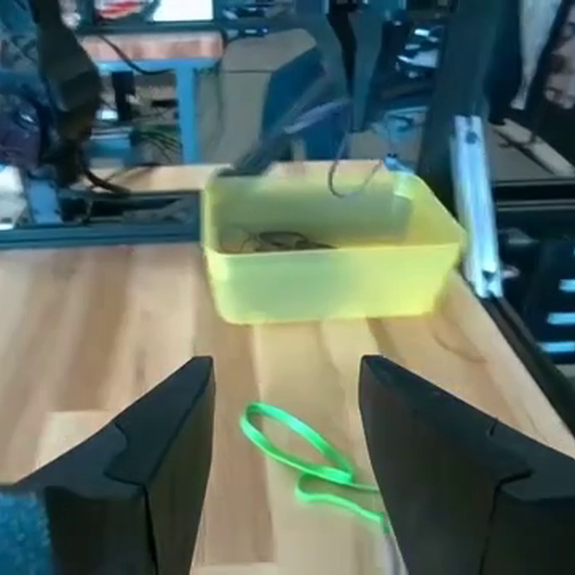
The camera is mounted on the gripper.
* **hand lateral shift for the yellow basket seen at (390, 230):** 121mm right.
* **distance camera to the yellow basket seen at (390, 230):** 477mm.
